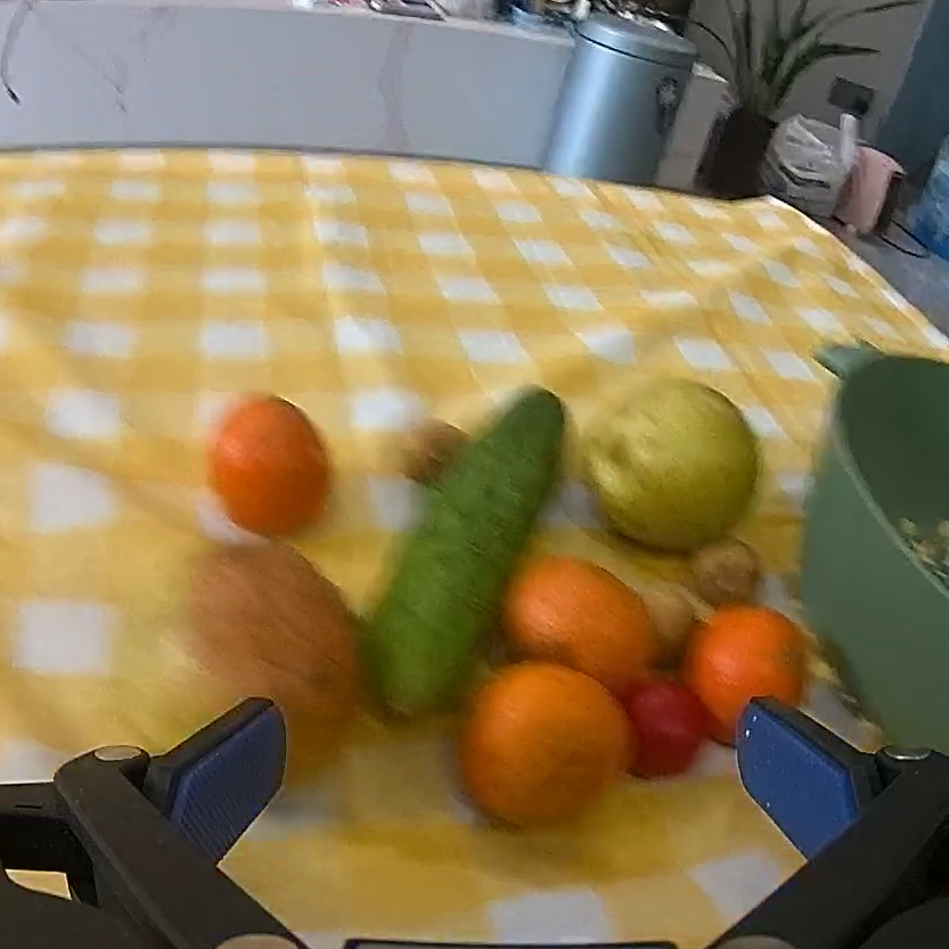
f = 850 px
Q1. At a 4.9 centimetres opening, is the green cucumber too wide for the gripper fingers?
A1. no

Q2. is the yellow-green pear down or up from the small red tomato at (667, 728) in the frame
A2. up

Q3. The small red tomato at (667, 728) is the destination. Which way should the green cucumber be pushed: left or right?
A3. right

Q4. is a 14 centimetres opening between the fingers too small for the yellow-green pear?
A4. no

